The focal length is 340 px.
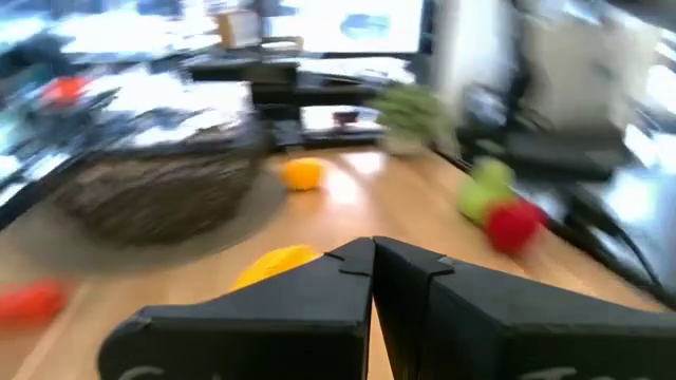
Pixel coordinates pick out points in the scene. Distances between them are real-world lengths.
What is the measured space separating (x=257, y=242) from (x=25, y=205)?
38.6cm

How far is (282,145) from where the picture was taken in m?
0.75

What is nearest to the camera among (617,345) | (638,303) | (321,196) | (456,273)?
(617,345)

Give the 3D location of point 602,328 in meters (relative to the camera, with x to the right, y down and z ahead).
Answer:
(0.031, 0.016, 0.040)

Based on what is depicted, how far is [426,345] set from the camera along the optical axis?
0.07 metres

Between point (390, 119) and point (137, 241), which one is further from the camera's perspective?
point (390, 119)

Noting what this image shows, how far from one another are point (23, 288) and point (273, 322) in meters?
0.41

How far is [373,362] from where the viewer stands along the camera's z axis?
0.880ft

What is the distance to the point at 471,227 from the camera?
0.47 m

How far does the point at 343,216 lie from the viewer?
19.60 inches

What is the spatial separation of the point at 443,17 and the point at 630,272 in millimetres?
573

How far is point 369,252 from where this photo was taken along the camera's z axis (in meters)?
0.08

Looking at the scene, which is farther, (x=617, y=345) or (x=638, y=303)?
(x=638, y=303)

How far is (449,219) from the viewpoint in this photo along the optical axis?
1.625 feet

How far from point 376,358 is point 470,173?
0.47 metres

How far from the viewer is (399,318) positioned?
8.0cm

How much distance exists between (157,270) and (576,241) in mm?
505

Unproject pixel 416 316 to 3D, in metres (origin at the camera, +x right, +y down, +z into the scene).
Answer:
(0.016, 0.026, 0.070)

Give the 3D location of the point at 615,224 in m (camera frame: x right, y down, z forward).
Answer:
(0.327, 0.038, 0.403)

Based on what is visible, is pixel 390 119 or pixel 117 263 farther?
pixel 390 119

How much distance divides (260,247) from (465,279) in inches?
15.05

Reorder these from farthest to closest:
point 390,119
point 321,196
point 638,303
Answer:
1. point 390,119
2. point 321,196
3. point 638,303

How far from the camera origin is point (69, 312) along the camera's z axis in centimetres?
31.6
